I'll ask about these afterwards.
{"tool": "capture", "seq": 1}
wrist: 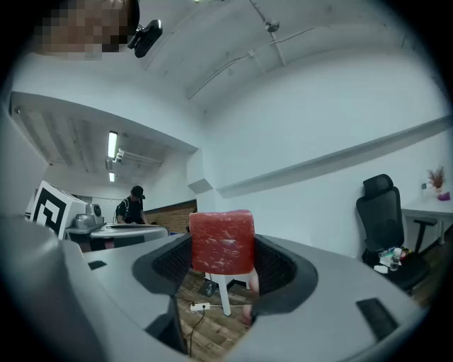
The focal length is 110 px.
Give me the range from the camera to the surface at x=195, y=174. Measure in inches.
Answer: 60.8
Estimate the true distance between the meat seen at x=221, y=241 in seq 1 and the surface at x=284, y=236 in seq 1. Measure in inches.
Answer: 49.9
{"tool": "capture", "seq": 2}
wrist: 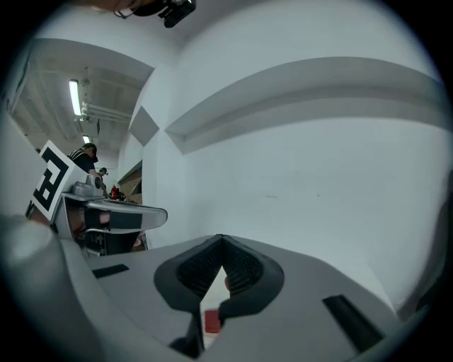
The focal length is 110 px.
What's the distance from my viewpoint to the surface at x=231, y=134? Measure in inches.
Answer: 20.6
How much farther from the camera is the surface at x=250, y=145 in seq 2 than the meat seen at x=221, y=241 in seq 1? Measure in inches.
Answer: 14.4
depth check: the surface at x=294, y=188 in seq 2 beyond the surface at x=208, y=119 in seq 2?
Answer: Nope
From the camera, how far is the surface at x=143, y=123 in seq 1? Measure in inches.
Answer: 38.8
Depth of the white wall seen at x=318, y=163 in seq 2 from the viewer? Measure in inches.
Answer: 12.2
